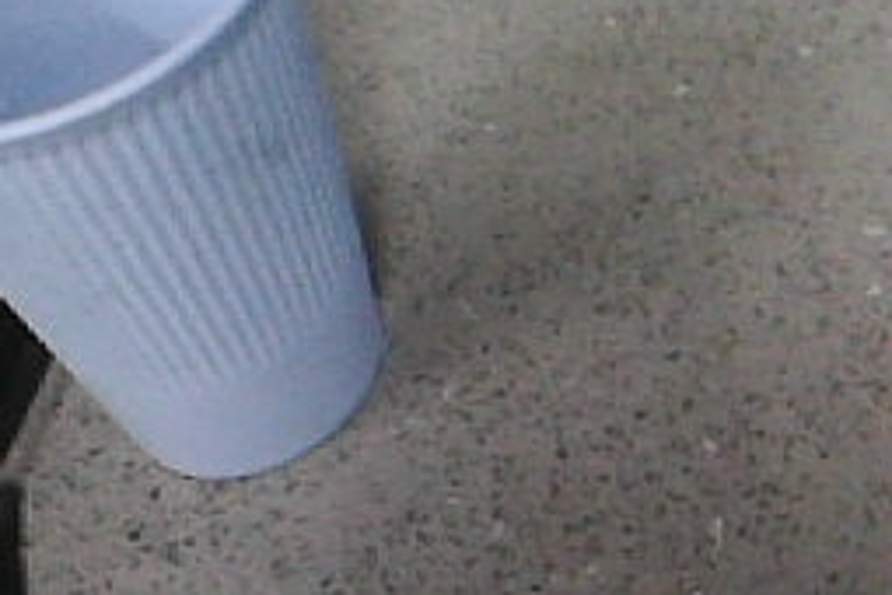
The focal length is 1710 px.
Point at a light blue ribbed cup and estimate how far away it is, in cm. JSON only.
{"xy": [75, 57], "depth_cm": 33.9}
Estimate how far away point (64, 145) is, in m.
0.265
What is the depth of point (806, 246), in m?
0.357
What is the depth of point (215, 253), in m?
0.295
